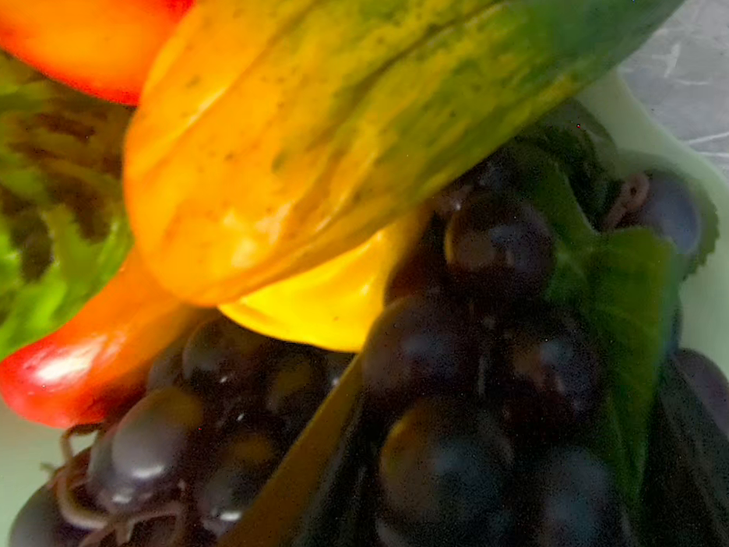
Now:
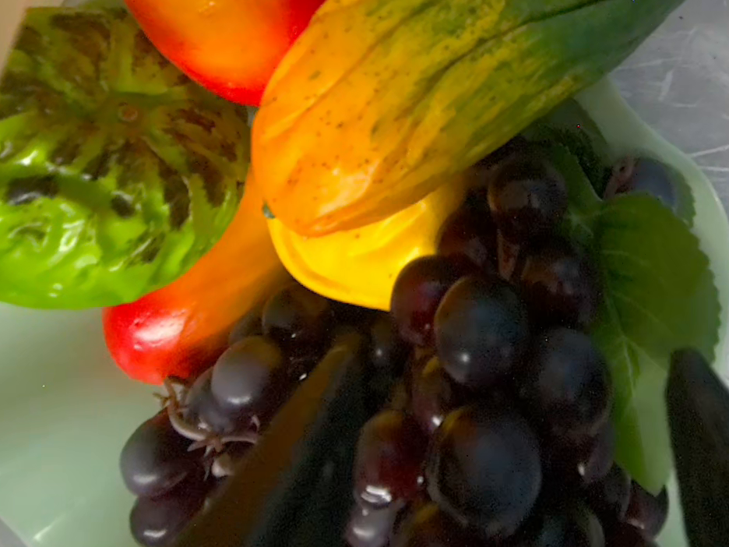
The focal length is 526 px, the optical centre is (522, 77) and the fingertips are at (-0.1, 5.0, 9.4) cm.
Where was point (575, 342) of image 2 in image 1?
[578, 471]
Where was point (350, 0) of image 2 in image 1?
out of view
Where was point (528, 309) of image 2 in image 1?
[510, 433]
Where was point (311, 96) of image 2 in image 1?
[190, 112]
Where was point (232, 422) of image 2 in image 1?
[141, 499]
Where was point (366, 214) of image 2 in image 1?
[280, 274]
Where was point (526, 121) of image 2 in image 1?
[505, 138]
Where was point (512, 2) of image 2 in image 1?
out of view
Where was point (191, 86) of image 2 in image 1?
[50, 83]
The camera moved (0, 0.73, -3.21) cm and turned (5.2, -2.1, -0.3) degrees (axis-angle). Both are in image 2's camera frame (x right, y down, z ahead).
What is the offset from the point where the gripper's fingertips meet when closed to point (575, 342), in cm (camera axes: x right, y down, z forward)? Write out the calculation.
In image 1: (578, 471)
Lens distortion: small
With the camera's turn undone = (578, 471) rotated by (-5.2, 2.1, 0.3) degrees = (600, 554)
Shift in y = 554 - 342 = 212 px
Pixels from centre = 554 - 77 = 477 px
Depth = (focal length · move down - pixels from centre · move ahead) / shift = (526 · 0.73 - 477 · (-3.21)) / 212 = (383.98 - (-1531.17)) / 212 = 1915.15 / 212 = 9.0 cm
Right of the camera ≈ 0.9 cm
Down from the camera ≈ 4.3 cm
From the fingertips = (right, down, depth) - fingertips = (0.9, 4.3, 9.0) - (-0.1, 5.0, 9.4) = (1.0, -0.7, -0.4) cm
Between the fingers? yes
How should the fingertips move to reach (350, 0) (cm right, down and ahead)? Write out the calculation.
In image 1: out of view, so can't triangulate
Estimated depth ≈ 10.1 cm
Right of the camera = (x - centre x) · depth / focal length = (350 - 522) · 10.1 / 526 = -3.3 cm
Down from the camera = (y - centre y) · depth / focal length = (0 - 77) · 10.1 / 526 = -1.5 cm
From the fingertips = (right, down, depth) - fingertips = (-3.3, -1.5, 10.1) - (-0.1, 5.0, 9.4) = (-3.2, -6.5, 0.7) cm
Between the fingers? no
